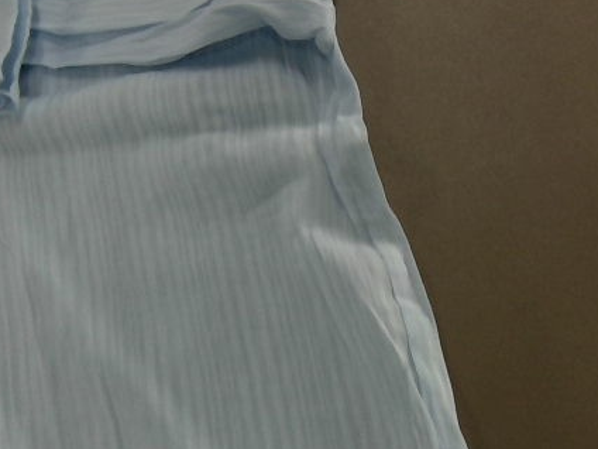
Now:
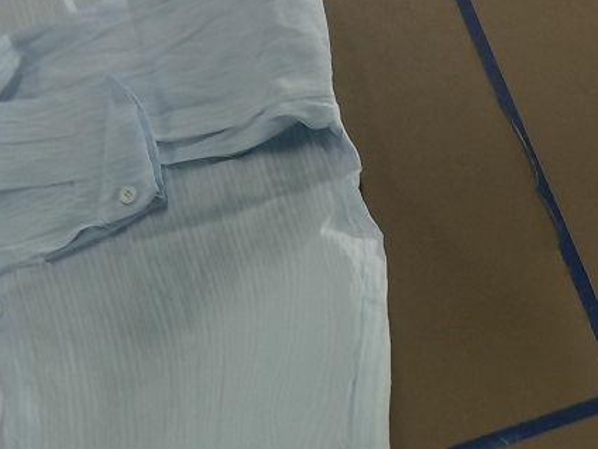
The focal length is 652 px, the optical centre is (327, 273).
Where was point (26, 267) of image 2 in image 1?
out of view
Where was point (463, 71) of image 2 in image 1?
out of view
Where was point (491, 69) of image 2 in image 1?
out of view
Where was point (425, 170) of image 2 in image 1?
[554, 312]
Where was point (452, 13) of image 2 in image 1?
out of view
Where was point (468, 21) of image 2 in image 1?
out of view
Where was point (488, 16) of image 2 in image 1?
out of view
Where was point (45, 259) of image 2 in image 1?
out of view
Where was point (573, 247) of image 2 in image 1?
out of view
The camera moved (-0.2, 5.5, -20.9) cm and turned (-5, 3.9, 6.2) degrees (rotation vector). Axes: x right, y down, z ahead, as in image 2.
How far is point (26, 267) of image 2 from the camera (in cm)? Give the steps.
In image 1: out of view, so can't triangulate
Depth ≈ 45.9 cm
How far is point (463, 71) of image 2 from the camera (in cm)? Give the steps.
In image 1: out of view, so can't triangulate
Depth ≈ 45.2 cm
